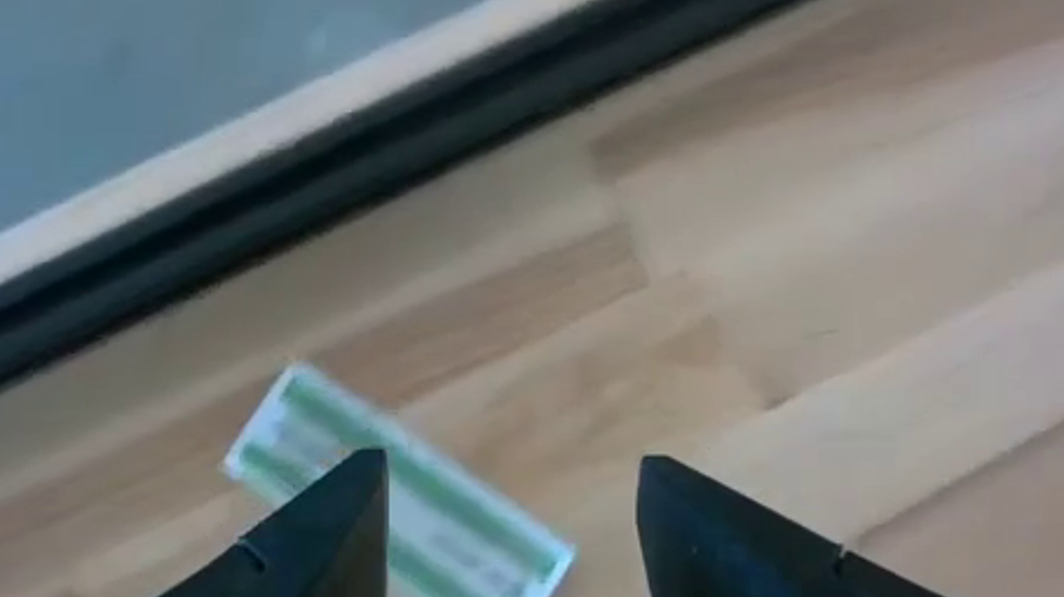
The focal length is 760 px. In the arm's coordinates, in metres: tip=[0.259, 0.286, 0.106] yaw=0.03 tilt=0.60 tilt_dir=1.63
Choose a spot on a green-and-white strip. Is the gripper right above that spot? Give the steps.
Green-and-white strip: at (479, 560)
Going straight down, the gripper lands at: (499, 513)
Error right in the image: about -0.005 m
Error up in the image: about -0.012 m
Image right, in the arm's axes = (cos(yaw), sin(yaw)) = (cos(0.03), sin(0.03)) = (1.000, 0.030)
Image up, in the arm's axes = (-sin(yaw), cos(yaw)) = (-0.030, 1.000)
Move = error right * image right + error up * image up = -0.005 * (1.000, 0.030) + (-0.012) * (-0.030, 1.000) = (-0.005, -0.012) m
New position = tip + move = (0.259, 0.286) + (-0.005, -0.012) = (0.254, 0.274) m
Length of the move = sqrt((-0.005)^2 + (-0.012)^2) = 0.013 m
Lined up (within 0.02 m)? 0.013 < 0.02, so yes
